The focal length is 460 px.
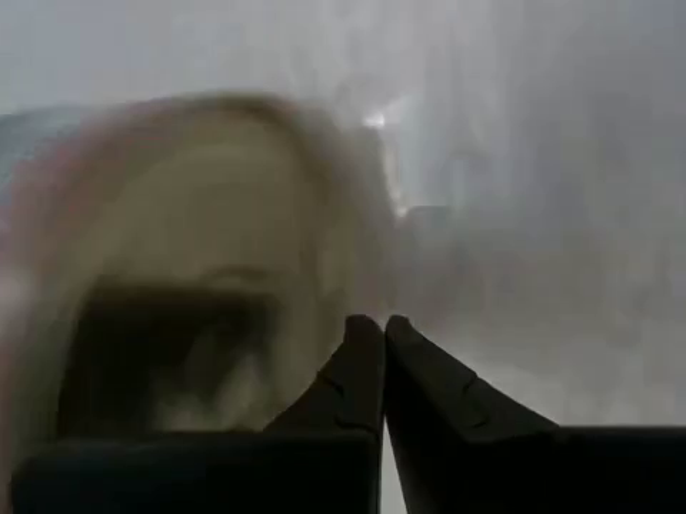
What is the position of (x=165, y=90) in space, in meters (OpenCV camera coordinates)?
(-0.053, -0.049, 0.136)

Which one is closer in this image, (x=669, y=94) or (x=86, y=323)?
(x=669, y=94)

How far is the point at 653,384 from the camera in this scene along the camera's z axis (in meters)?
0.10

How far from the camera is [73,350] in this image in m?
0.14

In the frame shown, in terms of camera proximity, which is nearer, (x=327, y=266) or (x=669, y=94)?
(x=669, y=94)

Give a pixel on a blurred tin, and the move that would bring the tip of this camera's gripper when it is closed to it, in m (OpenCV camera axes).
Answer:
(119, 286), offset (-0.076, -0.011, 0.030)

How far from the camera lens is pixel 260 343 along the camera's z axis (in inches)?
5.38

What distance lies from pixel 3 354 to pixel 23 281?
1.00 inches

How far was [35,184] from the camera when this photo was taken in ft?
0.48

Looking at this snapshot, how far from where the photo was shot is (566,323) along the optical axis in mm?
109

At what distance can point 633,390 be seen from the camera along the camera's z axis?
106 millimetres

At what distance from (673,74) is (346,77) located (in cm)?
7.2

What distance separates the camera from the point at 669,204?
9.9 centimetres

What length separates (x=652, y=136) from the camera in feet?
0.33

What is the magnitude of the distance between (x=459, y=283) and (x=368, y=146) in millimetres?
42

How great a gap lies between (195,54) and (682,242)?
13.2 cm

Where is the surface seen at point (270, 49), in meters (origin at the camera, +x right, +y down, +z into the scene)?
(-0.020, -0.056, 0.125)

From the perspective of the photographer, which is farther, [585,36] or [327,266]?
[327,266]
